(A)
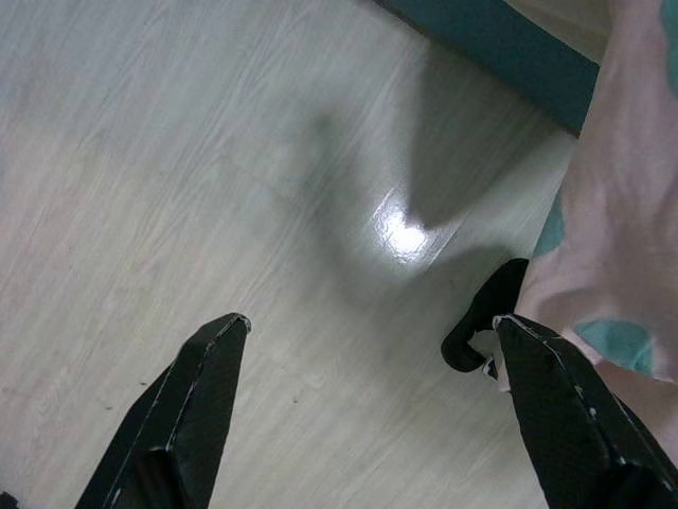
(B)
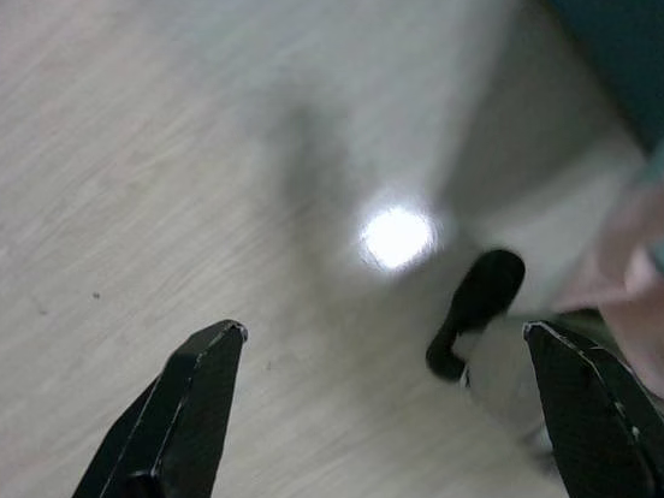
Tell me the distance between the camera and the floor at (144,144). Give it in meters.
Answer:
0.609
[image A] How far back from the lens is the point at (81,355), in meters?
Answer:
0.633
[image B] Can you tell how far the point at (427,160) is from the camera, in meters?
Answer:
0.584
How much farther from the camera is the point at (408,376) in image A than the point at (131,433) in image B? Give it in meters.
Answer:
0.518
